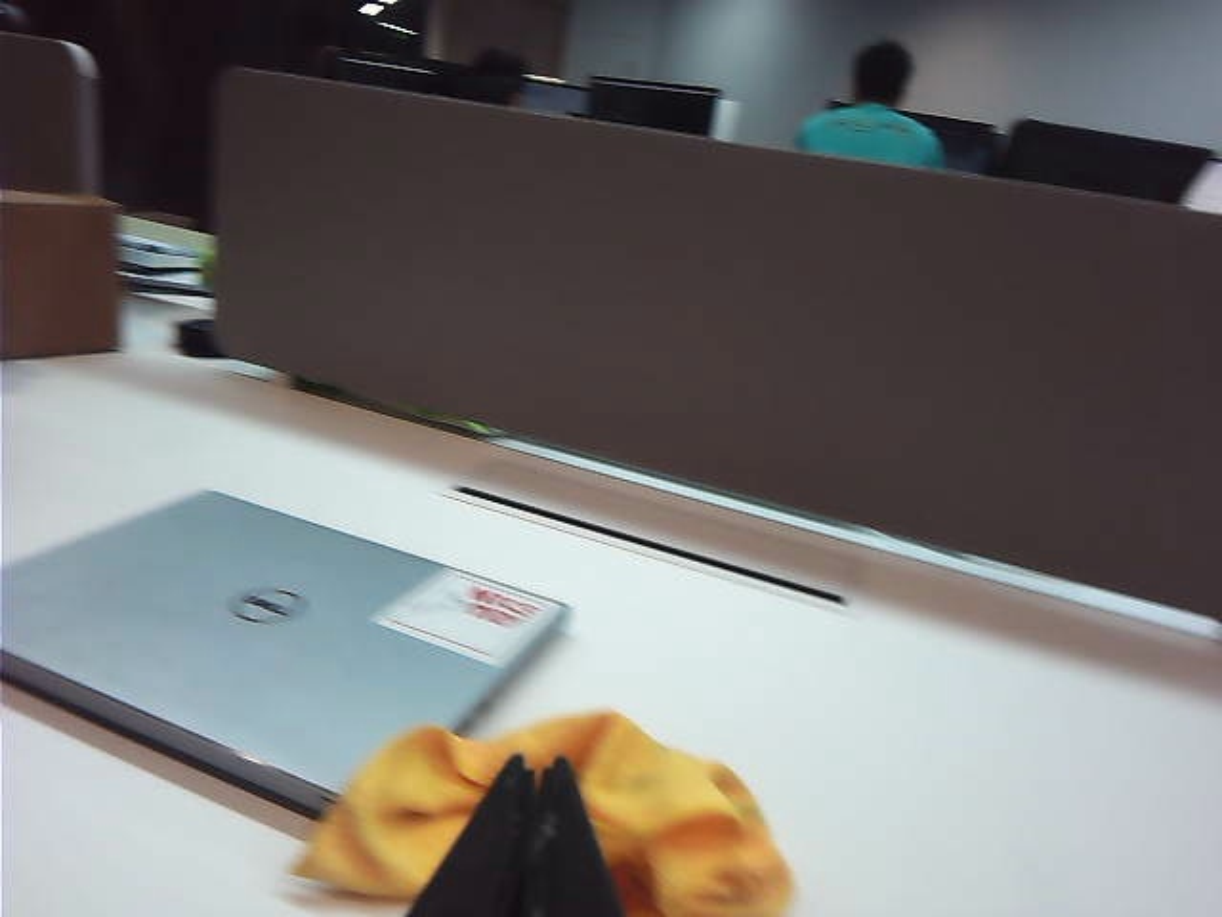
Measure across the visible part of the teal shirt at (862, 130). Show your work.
True span: about 45.0 cm
Endpoints: (804, 122), (939, 141)
Span in pixels = sqrt((939 - 804)^2 + (141 - 122)^2) = 136 px
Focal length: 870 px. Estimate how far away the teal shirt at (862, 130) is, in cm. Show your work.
Depth = focal length * true span / span in pixels = 870 * 45.0 / 136 = 287.9 cm
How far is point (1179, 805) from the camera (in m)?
0.526
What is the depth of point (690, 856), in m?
0.381
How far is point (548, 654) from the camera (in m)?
0.582
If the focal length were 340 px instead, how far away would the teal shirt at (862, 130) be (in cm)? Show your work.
Depth = focal length * true span / span in pixels = 340 * 45.0 / 136 = 112.5 cm
